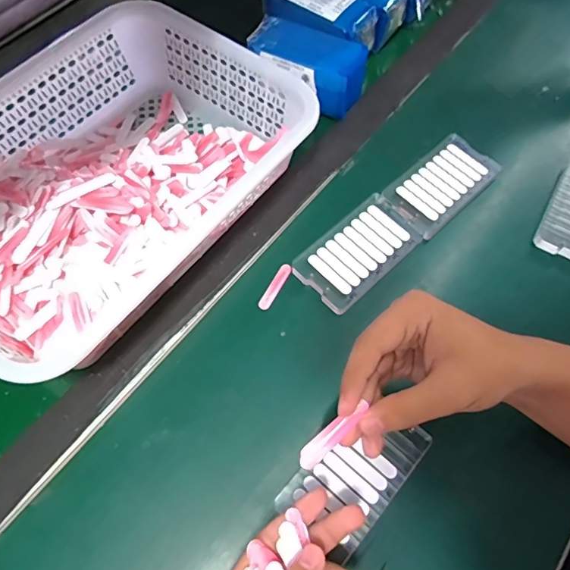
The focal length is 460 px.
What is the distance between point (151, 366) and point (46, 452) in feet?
0.336

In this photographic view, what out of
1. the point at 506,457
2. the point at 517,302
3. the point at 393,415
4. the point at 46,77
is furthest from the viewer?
the point at 46,77

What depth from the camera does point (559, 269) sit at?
45.4 cm

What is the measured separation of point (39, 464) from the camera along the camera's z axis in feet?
1.212

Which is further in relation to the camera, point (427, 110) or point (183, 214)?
point (427, 110)

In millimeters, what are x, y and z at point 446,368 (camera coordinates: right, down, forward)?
(95, 49, 268)

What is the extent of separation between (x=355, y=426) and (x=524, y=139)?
43.0 cm

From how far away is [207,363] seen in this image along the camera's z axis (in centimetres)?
40.5

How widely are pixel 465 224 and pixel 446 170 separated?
67mm

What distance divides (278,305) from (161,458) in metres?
0.163

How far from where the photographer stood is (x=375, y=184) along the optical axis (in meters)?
0.503

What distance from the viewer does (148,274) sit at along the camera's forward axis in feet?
1.300

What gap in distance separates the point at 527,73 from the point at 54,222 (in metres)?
0.589

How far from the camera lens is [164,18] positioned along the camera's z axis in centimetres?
50.4

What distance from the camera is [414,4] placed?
1.882 ft

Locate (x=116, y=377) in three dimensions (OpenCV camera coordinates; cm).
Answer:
(-14.2, 7.9, 39.5)

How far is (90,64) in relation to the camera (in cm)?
51.5

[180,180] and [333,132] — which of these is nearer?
[180,180]

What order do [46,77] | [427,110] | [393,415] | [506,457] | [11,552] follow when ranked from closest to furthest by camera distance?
[393,415] → [11,552] → [506,457] → [46,77] → [427,110]

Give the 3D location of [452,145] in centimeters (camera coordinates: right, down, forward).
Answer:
(18.2, -15.0, 50.3)

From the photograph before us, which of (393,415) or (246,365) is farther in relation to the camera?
(246,365)

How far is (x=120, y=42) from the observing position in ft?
1.706

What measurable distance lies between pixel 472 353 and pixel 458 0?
0.583 meters
